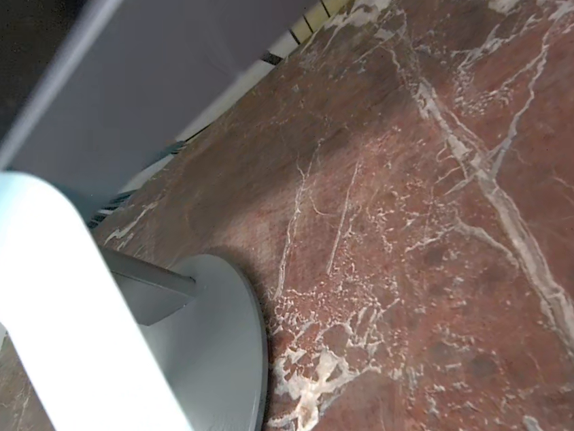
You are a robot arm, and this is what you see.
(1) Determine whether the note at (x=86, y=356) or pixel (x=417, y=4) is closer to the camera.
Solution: Measured from the camera, the closer of the note at (x=86, y=356) and pixel (x=417, y=4) is the note at (x=86, y=356).
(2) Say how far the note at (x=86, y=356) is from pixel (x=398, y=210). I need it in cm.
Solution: The Euclidean distance from the note at (x=86, y=356) to pixel (x=398, y=210) measures 20 centimeters.
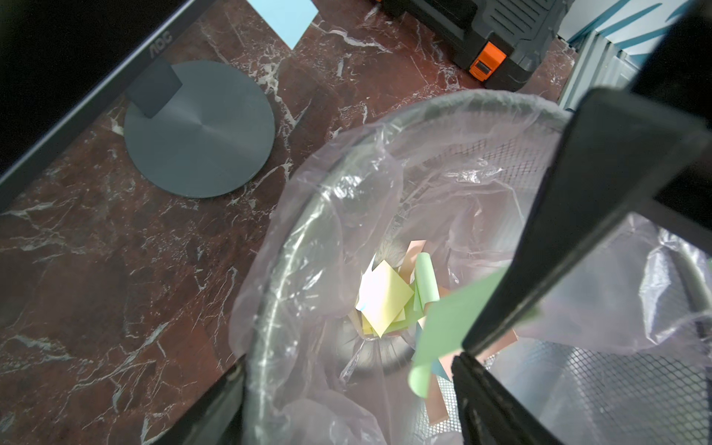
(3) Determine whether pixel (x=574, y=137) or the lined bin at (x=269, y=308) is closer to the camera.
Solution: Measured from the camera, the closer of pixel (x=574, y=137) and the lined bin at (x=269, y=308) is pixel (x=574, y=137).
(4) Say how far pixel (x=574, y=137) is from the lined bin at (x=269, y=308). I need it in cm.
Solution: The Euclidean distance from pixel (x=574, y=137) to the lined bin at (x=269, y=308) measures 10 centimeters.
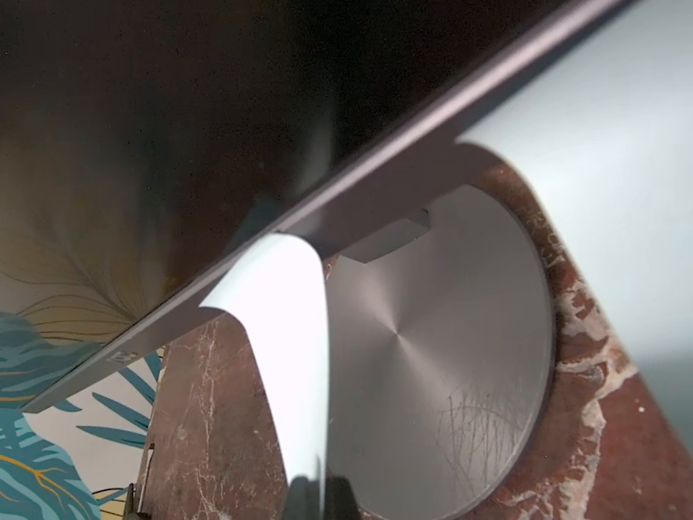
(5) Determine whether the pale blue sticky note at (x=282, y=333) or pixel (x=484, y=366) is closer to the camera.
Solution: Measured from the camera, the closer of the pale blue sticky note at (x=282, y=333) and pixel (x=484, y=366) is the pale blue sticky note at (x=282, y=333).
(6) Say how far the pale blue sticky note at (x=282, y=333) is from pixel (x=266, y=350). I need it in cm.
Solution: The Euclidean distance from the pale blue sticky note at (x=282, y=333) to pixel (x=266, y=350) measures 1 centimeter.
